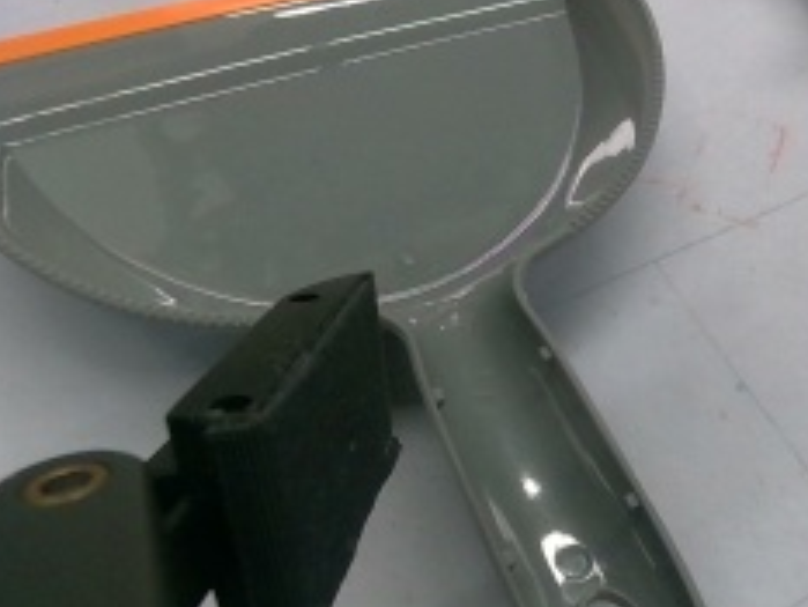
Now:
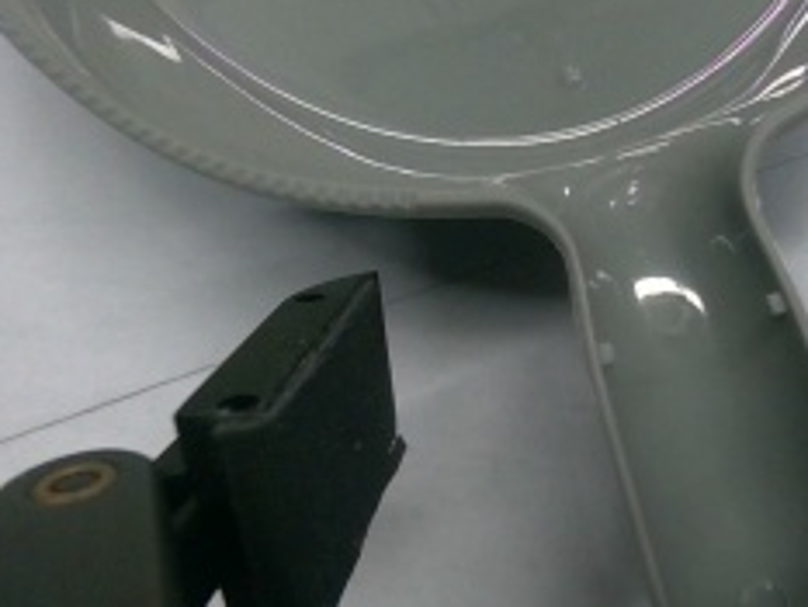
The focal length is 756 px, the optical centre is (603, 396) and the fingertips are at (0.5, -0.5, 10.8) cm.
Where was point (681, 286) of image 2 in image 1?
[491, 368]
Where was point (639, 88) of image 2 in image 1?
[454, 262]
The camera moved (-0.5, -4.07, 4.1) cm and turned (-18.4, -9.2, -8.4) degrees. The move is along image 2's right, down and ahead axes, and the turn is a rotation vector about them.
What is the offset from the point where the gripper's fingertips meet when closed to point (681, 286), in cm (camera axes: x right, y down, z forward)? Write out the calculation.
Same point in image 1: (491, 368)
Lens distortion: small
Without the rotation = (491, 368) rotated by (18.4, 9.2, 8.4) degrees = (635, 107)
Disparity in y = 107 - 286 = -179 px
Pixels from centre = 107 - 396 = -289 px
Depth = (focal length · move down - pixels from centre · move ahead) / disparity = (756 · (-4.07) - (-289) · 4.1) / (-179) = (-3076.92 - (-1184.9)) / (-179) = -1892.02 / (-179) = 10.6 cm
Right of the camera = (x - centre x) · depth / focal length = (681 - 603) · 10.6 / 756 = 1.1 cm
Down from the camera = (y - centre y) · depth / focal length = (286 - 396) · 10.6 / 756 = -1.5 cm
Offset = (right, down, depth) - fingertips = (1.1, -1.5, 10.6) - (0.5, -0.5, 10.8) = (0.6, -1.0, -0.2) cm
Would closing now pinch that exact spot? maybe
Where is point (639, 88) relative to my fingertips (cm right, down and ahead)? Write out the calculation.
Same point in image 1: (454, 262)
Lens distortion: small
Without the rotation = (454, 262) rotated by (18.4, 9.2, 8.4) degrees = (610, -23)
Disparity in y = -23 - 88 = -111 px
Pixels from centre = -23 - 396 = -419 px
Depth = (focal length · move down - pixels from centre · move ahead) / disparity = (756 · (-4.07) - (-419) · 4.1) / (-111) = (-3076.92 - (-1717.9)) / (-111) = -1359.02 / (-111) = 12.2 cm
Right of the camera = (x - centre x) · depth / focal length = (639 - 603) · 12.2 / 756 = 0.6 cm
Down from the camera = (y - centre y) · depth / focal length = (88 - 396) · 12.2 / 756 = -5.0 cm
Offset = (right, down, depth) - fingertips = (0.6, -5.0, 12.2) - (0.5, -0.5, 10.8) = (0.1, -4.5, 1.4) cm
Would closing now pinch that exact spot? no
